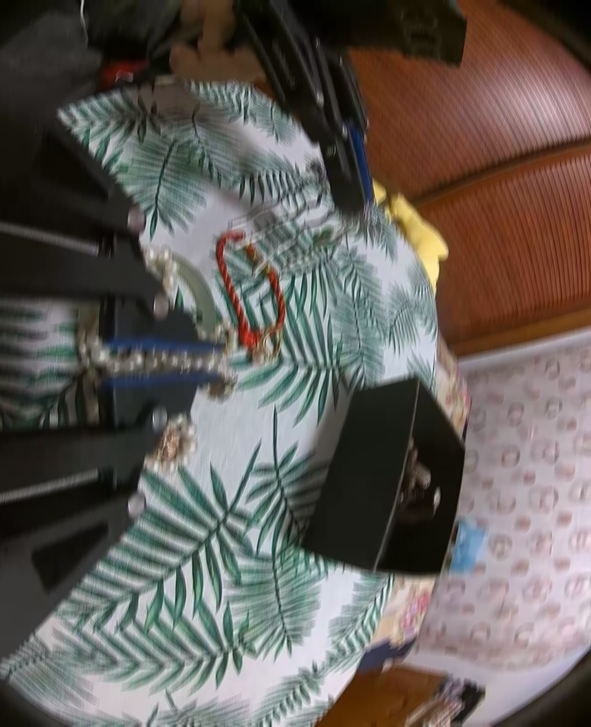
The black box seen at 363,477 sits 15.4 cm from the camera.
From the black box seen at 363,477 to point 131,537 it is 13.2 cm.
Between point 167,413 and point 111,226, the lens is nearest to point 111,226.
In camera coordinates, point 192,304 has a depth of 14.4 cm.
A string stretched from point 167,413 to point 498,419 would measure 221.1 cm.
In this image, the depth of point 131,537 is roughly 9.6 cm.
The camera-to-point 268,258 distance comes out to 18.5 cm.
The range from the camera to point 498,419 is 156.4 cm.
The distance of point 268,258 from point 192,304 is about 7.0 cm.
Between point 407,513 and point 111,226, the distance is 24.7 cm.
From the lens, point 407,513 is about 18.4 cm away.
